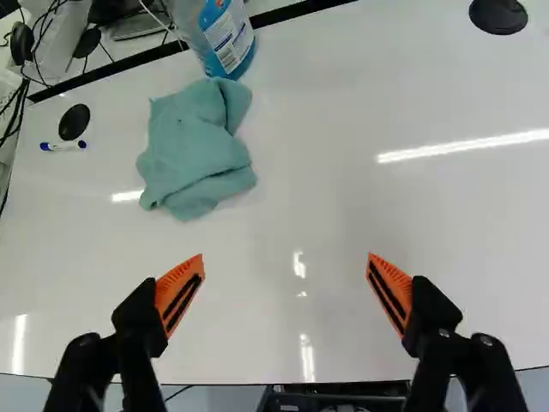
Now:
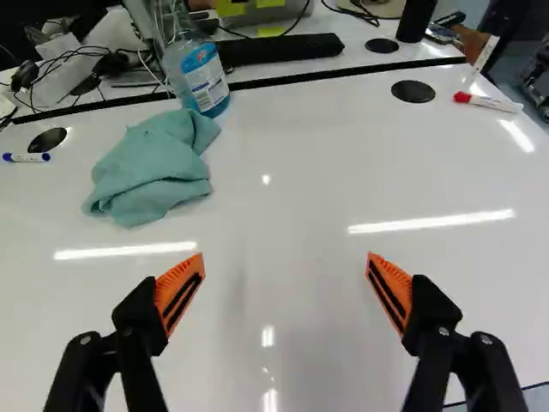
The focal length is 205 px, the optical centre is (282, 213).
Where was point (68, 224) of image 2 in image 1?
[131, 218]
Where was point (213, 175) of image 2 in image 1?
[254, 157]
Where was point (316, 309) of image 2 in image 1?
[367, 298]
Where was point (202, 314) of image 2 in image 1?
[268, 299]
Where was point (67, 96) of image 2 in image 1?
[73, 60]
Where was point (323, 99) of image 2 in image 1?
[376, 34]
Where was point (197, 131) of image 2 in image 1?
[228, 103]
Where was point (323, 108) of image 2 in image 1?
[376, 49]
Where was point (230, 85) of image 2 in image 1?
[252, 21]
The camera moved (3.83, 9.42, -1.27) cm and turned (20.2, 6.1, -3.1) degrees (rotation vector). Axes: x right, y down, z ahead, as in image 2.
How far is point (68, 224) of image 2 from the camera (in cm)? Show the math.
Same point in image 1: (131, 218)
Lens distortion: small
Corrected for the turn = (131, 218) rotated by (-20.2, -6.1, 3.1) degrees = (79, 288)
Parallax in y = 288 - 224 = 64 px
Pixels from centre = 288 - 213 = 75 px
Depth = (focal length * move down - pixels from centre * move ahead) / parallax = (205 * 9.42 - 75 * (-1.27)) / 64 = (1931.1 - (-95.25)) / 64 = 2026.35 / 64 = 31.7 cm
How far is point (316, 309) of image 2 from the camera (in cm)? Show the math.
Same point in image 1: (367, 298)
Lens distortion: small
Corrected for the turn = (367, 298) rotated by (-20.2, -6.1, 3.1) degrees = (352, 401)
Parallax in y = 401 - 309 = 92 px
Pixels from centre = 401 - 213 = 188 px
Depth = (focal length * move down - pixels from centre * move ahead) / parallax = (205 * 9.42 - 188 * (-1.27)) / 92 = (1931.1 - (-238.76)) / 92 = 2169.86 / 92 = 23.6 cm
